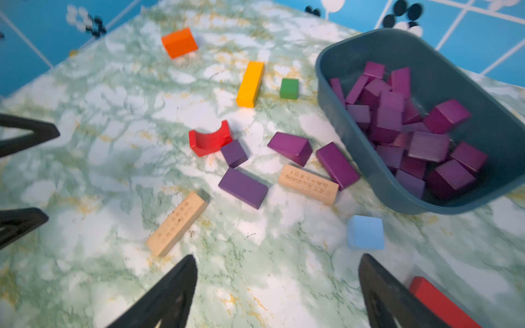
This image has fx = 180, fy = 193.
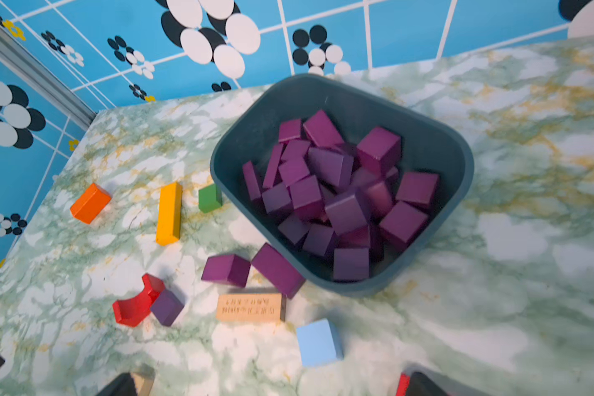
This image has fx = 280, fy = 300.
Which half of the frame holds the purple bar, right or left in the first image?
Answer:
right
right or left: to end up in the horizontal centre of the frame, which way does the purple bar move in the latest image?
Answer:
left
